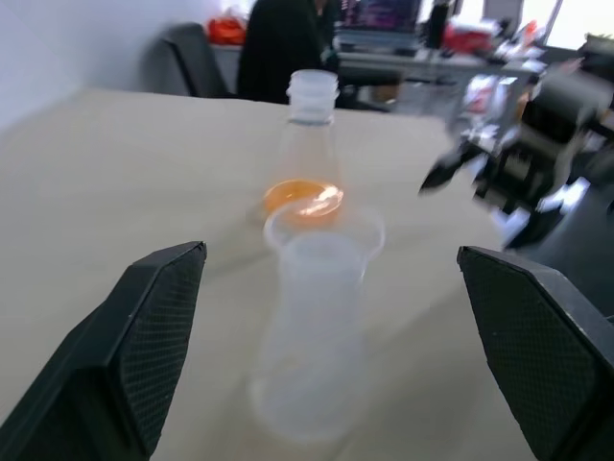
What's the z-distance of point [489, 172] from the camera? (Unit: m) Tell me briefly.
The depth is 0.295 meters.
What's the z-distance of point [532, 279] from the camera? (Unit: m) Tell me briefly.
The depth is 0.072 meters.
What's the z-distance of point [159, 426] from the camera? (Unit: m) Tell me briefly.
The depth is 0.072 meters.
